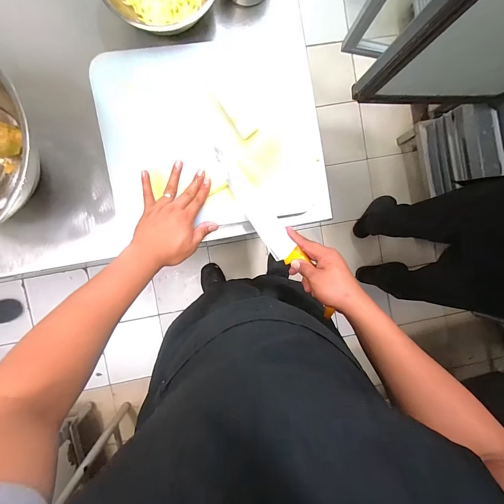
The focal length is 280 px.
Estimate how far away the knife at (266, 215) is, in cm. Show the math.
Opposite edges: (215, 147), (300, 260)
Actual size across the view ≈ 26.5 cm
Size in pixels = √((300 - 215)² + (260 - 147)²) = 141 px
Distance = focal length × actual size / size in pixels = 280 × 26.5 / 141 = 52.6 cm
